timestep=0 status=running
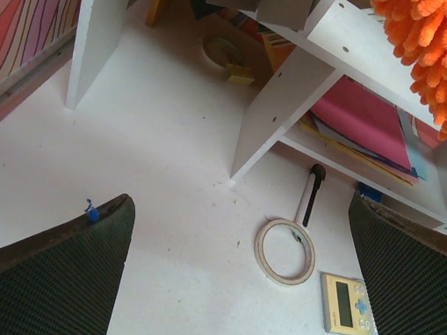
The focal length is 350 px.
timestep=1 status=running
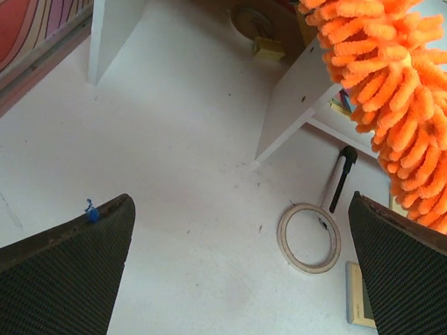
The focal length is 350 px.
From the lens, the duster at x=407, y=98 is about 0.20 m away.
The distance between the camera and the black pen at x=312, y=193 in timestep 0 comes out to 0.57 m.
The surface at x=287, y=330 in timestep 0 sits 0.44 m from the camera.
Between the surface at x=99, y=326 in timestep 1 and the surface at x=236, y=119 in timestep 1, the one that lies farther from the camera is the surface at x=236, y=119 in timestep 1.
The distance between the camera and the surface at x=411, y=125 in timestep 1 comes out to 0.20 m.
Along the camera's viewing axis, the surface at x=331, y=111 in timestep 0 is 0.48 m out.
